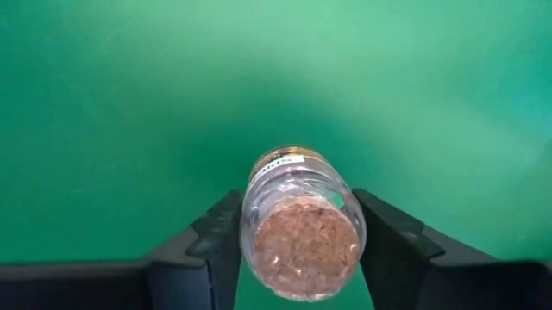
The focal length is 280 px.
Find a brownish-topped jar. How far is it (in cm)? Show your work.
Position in the image: (304, 225)
Edges: (241, 223), (365, 223)
Size in the image = 365 − 241 = 124 px
Physical size ≈ 3.8 cm
Depth = focal length × physical size / size in the image = 280 × 3.8 / 124 = 8.6 cm
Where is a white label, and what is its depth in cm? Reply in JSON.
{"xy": [290, 158], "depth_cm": 10.4}
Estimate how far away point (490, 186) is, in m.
0.139
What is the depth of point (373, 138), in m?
0.137
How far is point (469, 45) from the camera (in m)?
0.125
